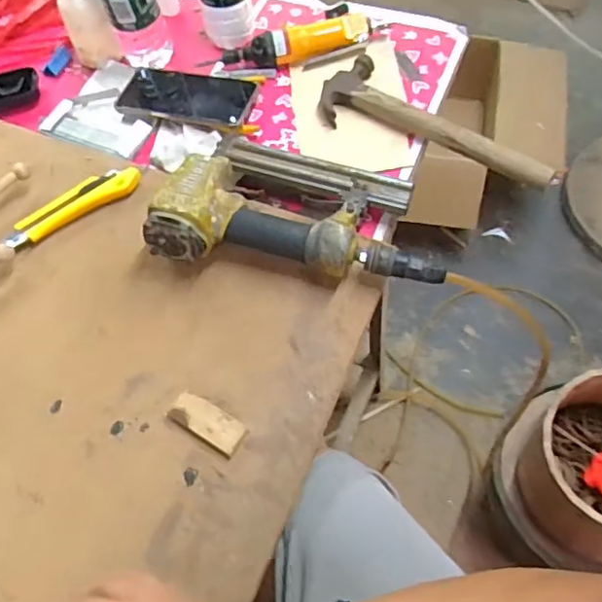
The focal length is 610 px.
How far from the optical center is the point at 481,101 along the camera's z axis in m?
1.365

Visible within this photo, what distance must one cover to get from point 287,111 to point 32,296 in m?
0.342

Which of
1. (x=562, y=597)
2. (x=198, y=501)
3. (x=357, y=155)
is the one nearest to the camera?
(x=562, y=597)

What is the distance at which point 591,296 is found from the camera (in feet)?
3.942

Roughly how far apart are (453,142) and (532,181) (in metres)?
0.092

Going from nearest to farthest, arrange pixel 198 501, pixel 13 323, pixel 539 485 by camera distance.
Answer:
pixel 198 501 → pixel 13 323 → pixel 539 485

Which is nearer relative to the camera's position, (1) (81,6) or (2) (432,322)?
(1) (81,6)

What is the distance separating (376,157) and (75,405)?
0.393 meters

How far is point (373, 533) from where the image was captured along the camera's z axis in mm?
495

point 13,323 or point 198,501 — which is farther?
point 13,323

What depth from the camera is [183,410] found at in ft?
1.737

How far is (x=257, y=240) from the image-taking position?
22.79 inches

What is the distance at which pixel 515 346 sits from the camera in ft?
3.675

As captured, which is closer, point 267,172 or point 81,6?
point 267,172

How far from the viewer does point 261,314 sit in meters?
0.573

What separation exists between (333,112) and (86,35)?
311mm

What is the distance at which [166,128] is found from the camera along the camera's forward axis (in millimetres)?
693

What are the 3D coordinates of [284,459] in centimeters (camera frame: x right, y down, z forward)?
(-1.4, 13.1, 50.5)

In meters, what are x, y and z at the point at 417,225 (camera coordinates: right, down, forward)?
(0.249, -0.162, 1.293)

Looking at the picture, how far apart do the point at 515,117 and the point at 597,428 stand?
0.615 m

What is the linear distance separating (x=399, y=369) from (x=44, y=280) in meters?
0.737

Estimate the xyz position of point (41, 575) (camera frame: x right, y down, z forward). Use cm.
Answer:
(-20.5, 21.6, 48.5)

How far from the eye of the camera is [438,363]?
1.227 m
